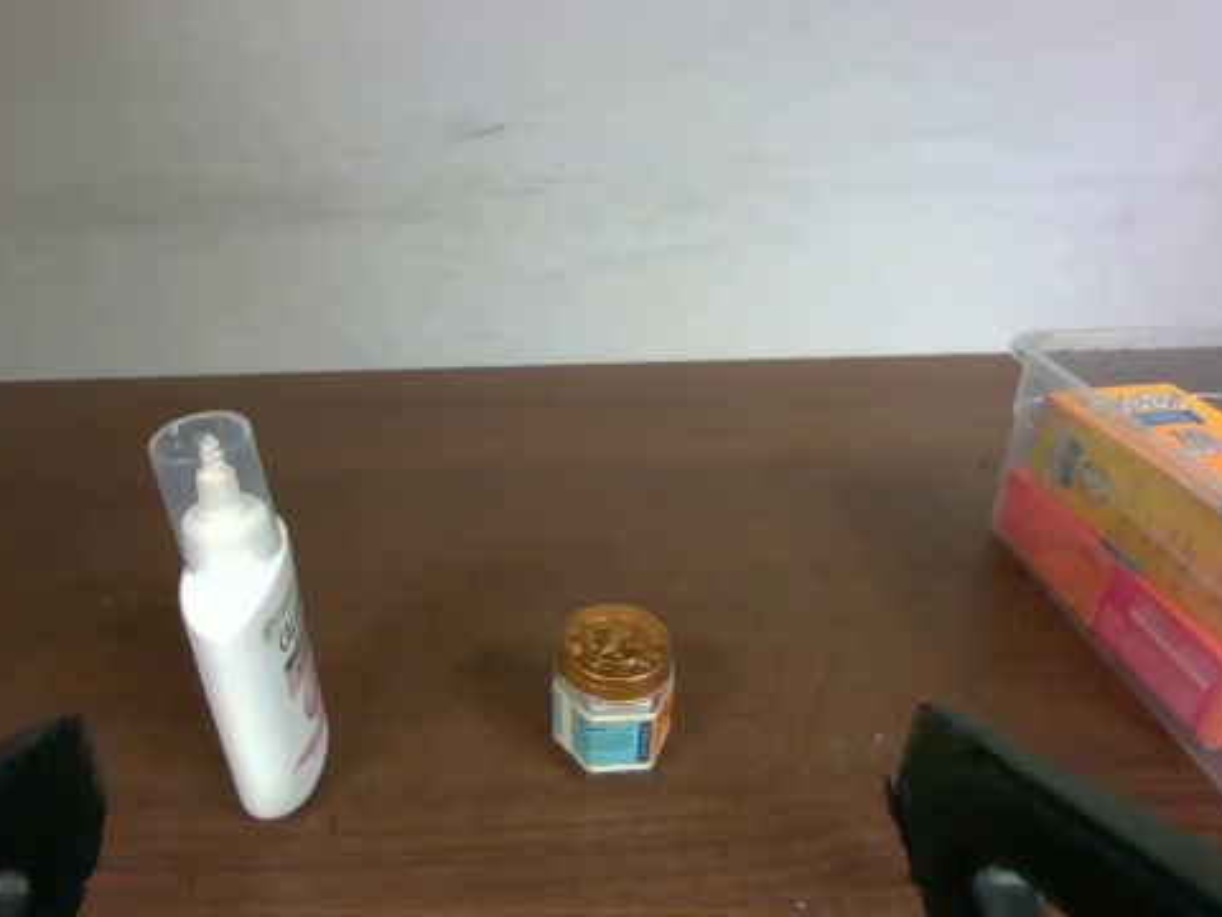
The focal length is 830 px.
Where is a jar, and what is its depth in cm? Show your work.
Location: (614, 666)
Edge pixels: (613, 604), (613, 770)
Apparent span = 770 − 604 = 166 px
True span ≈ 5.9 cm
Depth = focal length × true span ÷ apparent span = 830 × 5.9 ÷ 166 = 29.5 cm
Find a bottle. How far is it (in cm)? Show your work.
Location: (240, 594)
Edge pixels: (187, 626), (299, 602)
Apparent span = √((299 − 187)² + (626 − 602)²) = 115 px
True span ≈ 3.3 cm
Depth = focal length × true span ÷ apparent span = 830 × 3.3 ÷ 115 = 23.8 cm
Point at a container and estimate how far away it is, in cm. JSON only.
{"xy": [1174, 561], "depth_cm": 30.4}
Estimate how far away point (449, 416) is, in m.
0.557
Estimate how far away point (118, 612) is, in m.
0.393
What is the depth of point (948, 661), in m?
0.344
